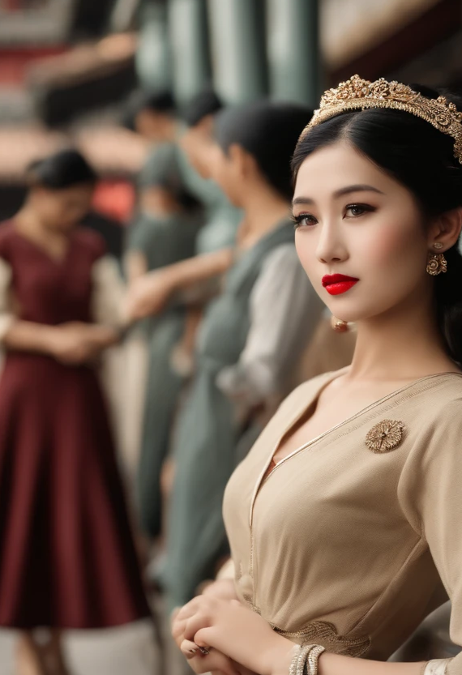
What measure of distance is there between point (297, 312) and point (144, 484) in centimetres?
294

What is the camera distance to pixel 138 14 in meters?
7.39

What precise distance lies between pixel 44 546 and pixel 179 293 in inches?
44.2

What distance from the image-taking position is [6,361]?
3689mm

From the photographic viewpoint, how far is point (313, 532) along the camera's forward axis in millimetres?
1205

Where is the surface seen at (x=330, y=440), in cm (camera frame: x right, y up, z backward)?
(12, -13, -126)

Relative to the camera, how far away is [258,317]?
2.24m

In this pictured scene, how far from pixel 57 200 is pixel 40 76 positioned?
10.1 metres

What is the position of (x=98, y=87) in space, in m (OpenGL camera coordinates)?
(-1.54, 2.90, -12.16)

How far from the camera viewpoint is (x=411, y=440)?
118 centimetres

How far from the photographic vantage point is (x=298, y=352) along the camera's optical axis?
2217 mm

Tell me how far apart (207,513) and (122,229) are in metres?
11.1

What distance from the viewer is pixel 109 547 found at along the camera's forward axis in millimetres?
3556

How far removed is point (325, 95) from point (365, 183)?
0.16 meters

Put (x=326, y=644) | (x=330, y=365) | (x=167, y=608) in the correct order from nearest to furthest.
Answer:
(x=326, y=644)
(x=330, y=365)
(x=167, y=608)

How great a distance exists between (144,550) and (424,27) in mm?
2838

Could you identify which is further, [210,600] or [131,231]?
[131,231]

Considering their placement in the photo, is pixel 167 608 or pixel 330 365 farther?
pixel 167 608

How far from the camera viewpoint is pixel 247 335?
255cm

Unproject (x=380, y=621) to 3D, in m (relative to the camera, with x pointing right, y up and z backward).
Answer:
(0.18, -0.35, -1.23)

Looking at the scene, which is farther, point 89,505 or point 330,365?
point 89,505

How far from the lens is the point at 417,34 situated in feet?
14.5

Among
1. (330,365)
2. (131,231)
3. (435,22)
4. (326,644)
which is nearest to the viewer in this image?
(326,644)
